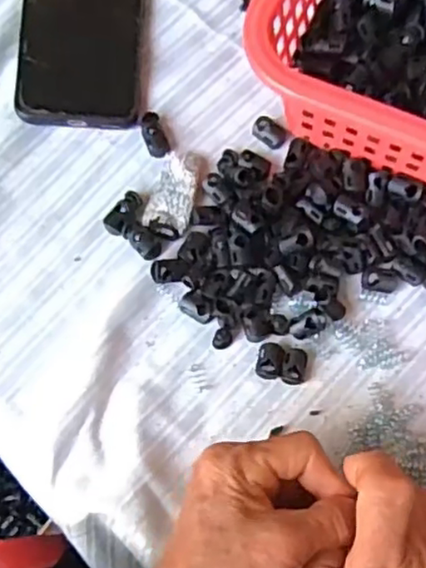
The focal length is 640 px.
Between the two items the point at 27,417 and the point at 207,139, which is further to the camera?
the point at 207,139

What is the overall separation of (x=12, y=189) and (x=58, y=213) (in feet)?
0.104

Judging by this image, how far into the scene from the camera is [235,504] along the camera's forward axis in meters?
0.262

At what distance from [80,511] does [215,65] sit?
0.294 meters

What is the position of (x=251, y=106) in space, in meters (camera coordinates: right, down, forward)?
(0.025, -0.108, 0.437)

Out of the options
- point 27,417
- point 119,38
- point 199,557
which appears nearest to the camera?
point 199,557

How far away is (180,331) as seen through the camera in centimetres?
38.0

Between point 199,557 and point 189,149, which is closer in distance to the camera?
point 199,557

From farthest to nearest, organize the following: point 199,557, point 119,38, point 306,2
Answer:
point 119,38
point 306,2
point 199,557

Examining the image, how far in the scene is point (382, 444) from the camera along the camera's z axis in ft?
1.140

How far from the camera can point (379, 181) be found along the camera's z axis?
39.7 cm

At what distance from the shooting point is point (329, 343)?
1.225 ft

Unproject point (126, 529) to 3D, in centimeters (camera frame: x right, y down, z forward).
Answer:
(-4.7, 13.1, 32.7)

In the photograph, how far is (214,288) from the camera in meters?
0.380

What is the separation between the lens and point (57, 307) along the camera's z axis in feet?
1.269

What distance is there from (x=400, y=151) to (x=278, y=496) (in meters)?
0.206

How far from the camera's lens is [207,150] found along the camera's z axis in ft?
1.397

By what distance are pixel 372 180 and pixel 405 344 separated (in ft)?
0.325

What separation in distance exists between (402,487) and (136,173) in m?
0.258

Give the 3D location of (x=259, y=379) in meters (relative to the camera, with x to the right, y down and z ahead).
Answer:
(0.027, 0.056, 0.367)

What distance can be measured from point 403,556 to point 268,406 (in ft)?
0.436

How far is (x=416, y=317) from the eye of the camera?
1.248 ft

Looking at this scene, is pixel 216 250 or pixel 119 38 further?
pixel 119 38
